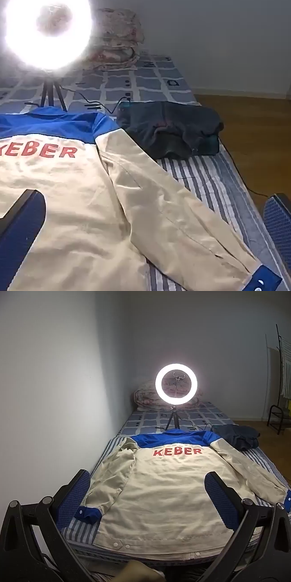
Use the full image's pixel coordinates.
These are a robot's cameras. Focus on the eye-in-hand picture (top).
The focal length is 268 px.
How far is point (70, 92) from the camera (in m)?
1.177
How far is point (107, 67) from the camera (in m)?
1.509
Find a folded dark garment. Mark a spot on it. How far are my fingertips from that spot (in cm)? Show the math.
Where the fingertips would meet: pixel (148, 185), depth ~ 12.9 cm
Folded dark garment: pixel (172, 134), depth ~ 74.5 cm
Ahead = object depth - fingertip depth = 74.5 - 12.9 = 61.6 cm
Right of the fingertips ~ 7.4 cm
Down from the fingertips ~ 2.7 cm
Distance = sqrt(ahead**2 + right**2 + down**2) = sqrt(61.6**2 + 7.4**2 + 2.7**2) = 62.1 cm
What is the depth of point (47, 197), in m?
0.552
